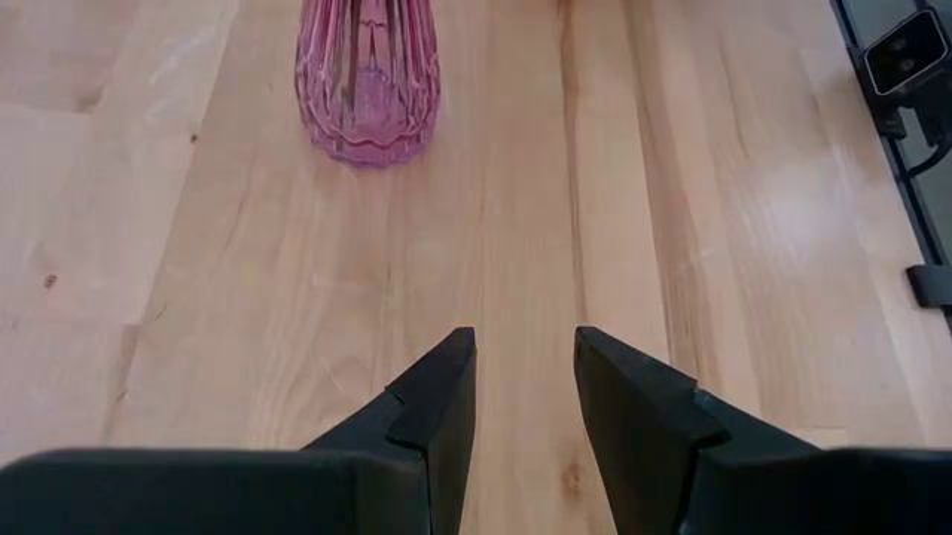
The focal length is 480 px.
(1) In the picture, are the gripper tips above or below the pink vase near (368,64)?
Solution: below
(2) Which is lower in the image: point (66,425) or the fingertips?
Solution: point (66,425)
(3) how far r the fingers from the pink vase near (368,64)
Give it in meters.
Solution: 0.148
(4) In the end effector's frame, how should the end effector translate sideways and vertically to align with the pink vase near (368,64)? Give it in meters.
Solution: 0.057 left, 0.069 up
